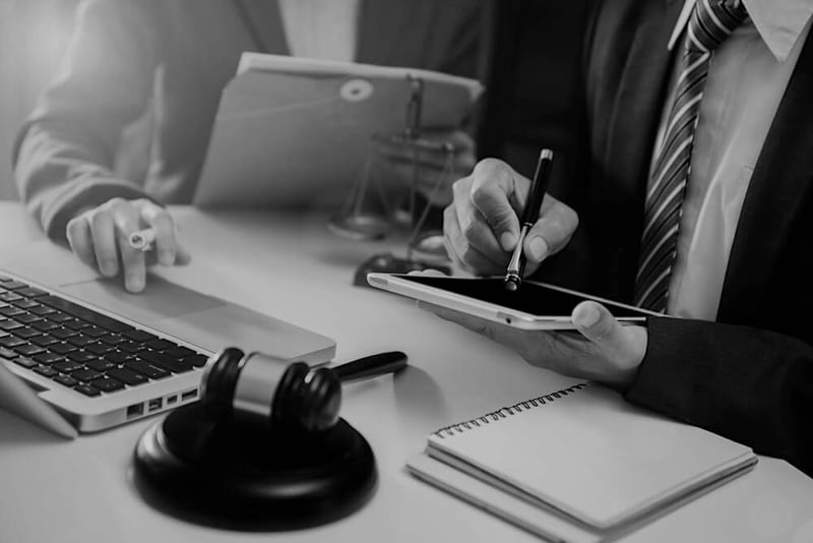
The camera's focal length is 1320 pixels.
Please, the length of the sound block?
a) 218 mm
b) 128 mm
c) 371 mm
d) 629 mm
b)

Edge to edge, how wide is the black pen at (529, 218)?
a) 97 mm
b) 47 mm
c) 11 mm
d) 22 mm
c)

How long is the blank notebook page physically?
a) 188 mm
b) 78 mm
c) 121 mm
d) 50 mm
a)

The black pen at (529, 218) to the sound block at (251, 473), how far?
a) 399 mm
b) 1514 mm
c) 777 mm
a)

